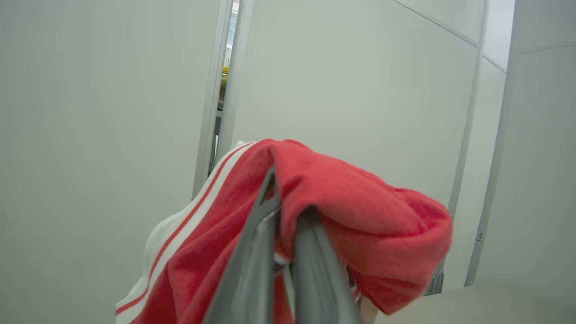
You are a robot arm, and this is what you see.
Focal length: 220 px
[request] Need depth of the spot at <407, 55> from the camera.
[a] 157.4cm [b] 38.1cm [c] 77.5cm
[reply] [c] 77.5cm
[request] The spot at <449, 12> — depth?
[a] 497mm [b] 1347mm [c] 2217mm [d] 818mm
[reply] [d] 818mm
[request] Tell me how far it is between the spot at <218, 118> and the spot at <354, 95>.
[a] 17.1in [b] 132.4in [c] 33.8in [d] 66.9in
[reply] [a] 17.1in
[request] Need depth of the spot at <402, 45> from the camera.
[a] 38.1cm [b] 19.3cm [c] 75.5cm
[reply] [c] 75.5cm
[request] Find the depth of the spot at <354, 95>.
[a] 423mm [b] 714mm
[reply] [b] 714mm
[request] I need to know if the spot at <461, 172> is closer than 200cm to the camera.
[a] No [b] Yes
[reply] [b] Yes
